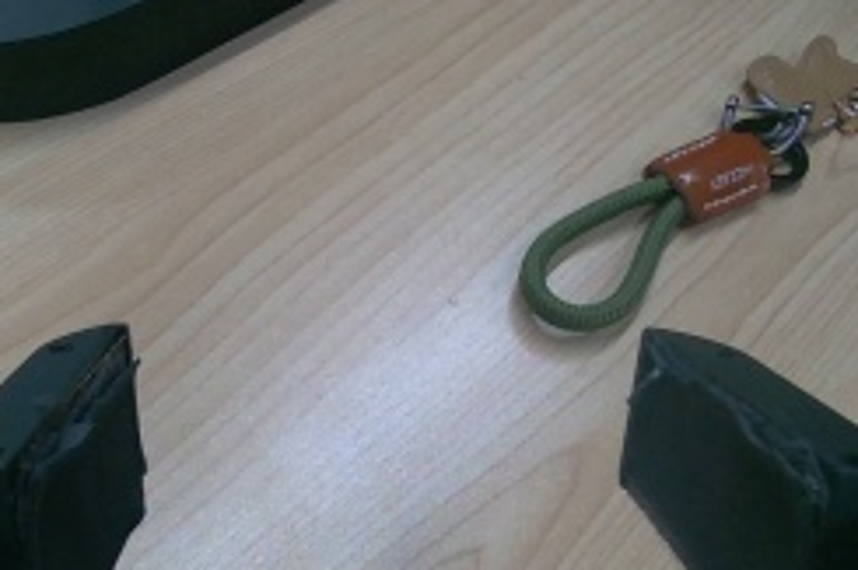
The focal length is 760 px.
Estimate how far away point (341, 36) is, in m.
0.271
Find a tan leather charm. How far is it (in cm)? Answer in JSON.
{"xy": [716, 169], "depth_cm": 22.7}
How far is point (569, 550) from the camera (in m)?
0.182
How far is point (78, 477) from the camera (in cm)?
8.8
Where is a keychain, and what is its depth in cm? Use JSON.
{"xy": [824, 96], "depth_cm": 26.3}
